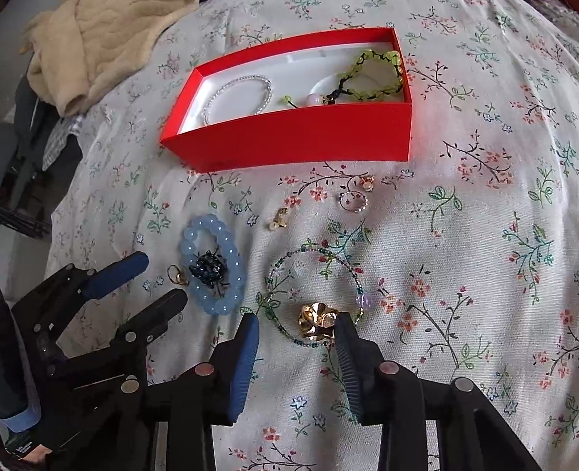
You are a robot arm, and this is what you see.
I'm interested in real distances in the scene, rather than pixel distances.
The estimated distance from the point at (413, 77) to the point at (306, 469) is 31.2 cm.
The photo places the point at (306, 469) at a depth of 11.2 cm.
Depth-wise, of the point at (413, 77) and the point at (103, 352), the nearer is the point at (103, 352).
